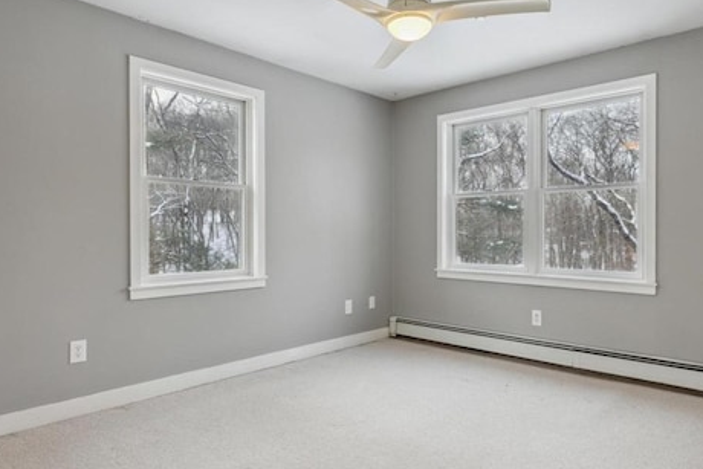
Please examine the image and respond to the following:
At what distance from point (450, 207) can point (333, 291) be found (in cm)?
137

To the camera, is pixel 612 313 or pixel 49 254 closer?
pixel 49 254

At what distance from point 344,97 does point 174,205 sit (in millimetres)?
1950

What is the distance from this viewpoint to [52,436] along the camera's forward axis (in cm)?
289

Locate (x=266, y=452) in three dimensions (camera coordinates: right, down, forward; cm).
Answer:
(-41, 107, 258)

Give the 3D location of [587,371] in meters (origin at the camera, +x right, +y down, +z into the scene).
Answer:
(1.83, 1.06, 3.83)

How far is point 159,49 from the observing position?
361cm

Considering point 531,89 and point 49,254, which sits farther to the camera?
point 531,89

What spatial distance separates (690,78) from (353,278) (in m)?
3.17

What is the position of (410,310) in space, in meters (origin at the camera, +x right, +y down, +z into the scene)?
(0.60, 0.77, 5.17)

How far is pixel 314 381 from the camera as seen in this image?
378cm

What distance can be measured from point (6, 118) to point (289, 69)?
212 centimetres

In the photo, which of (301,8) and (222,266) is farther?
(222,266)

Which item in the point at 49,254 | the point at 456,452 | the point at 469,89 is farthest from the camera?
the point at 469,89

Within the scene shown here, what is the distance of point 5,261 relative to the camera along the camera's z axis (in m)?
2.95

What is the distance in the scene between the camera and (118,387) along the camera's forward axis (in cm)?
339

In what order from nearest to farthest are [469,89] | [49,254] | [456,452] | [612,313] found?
[456,452] < [49,254] < [612,313] < [469,89]

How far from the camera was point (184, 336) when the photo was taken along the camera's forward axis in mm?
3728

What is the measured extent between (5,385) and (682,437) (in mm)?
3632

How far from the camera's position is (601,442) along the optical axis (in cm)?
256

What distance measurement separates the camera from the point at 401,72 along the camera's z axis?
14.4ft

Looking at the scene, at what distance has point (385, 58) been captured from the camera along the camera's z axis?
124 inches

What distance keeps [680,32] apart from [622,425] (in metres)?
2.64
